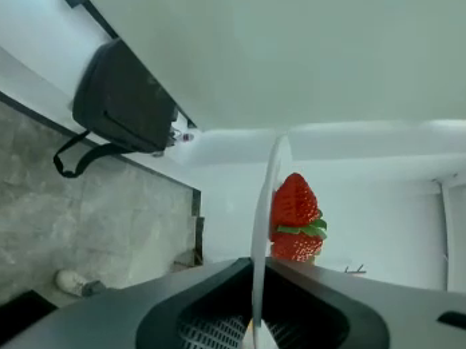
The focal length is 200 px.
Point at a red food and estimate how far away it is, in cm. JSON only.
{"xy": [296, 205], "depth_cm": 12.8}
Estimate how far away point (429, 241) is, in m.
1.660
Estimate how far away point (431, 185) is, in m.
1.816
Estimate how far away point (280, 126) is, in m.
1.105
